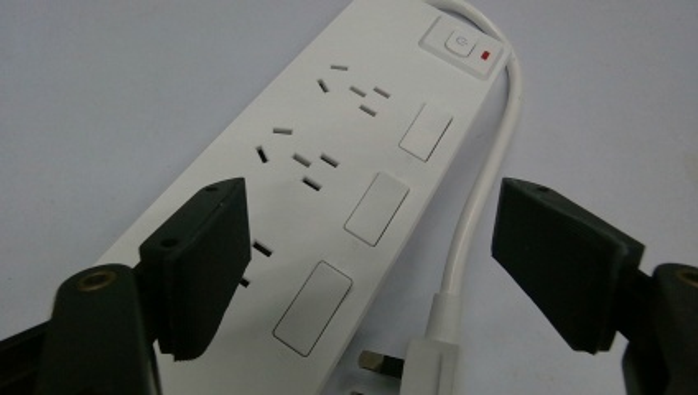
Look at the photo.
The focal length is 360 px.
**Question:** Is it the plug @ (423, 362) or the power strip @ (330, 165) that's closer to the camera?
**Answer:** the plug

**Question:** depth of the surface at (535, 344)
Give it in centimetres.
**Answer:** 14.7 centimetres

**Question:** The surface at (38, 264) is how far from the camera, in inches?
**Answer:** 5.4 inches

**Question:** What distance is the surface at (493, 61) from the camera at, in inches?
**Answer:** 6.9 inches

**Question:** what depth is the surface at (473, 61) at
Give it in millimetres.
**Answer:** 174 millimetres

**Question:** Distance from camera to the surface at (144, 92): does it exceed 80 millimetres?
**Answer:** yes

